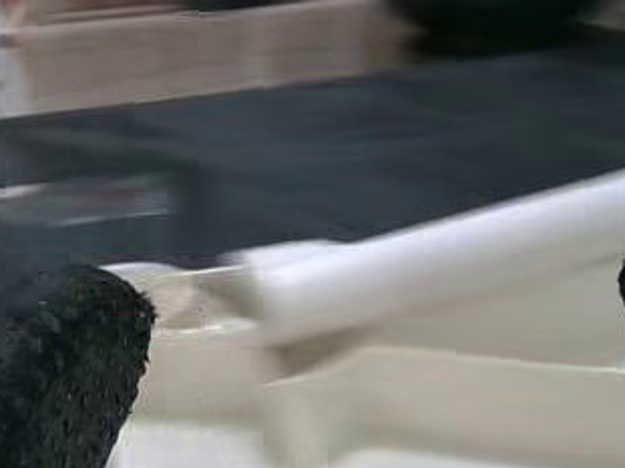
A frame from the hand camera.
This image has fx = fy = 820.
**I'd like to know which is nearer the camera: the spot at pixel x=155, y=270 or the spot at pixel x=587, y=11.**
the spot at pixel x=155, y=270

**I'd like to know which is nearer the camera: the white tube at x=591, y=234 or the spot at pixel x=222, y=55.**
the white tube at x=591, y=234

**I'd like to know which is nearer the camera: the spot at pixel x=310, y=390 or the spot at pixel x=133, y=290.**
the spot at pixel x=133, y=290

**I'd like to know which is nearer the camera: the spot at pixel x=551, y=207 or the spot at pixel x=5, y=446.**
the spot at pixel x=5, y=446

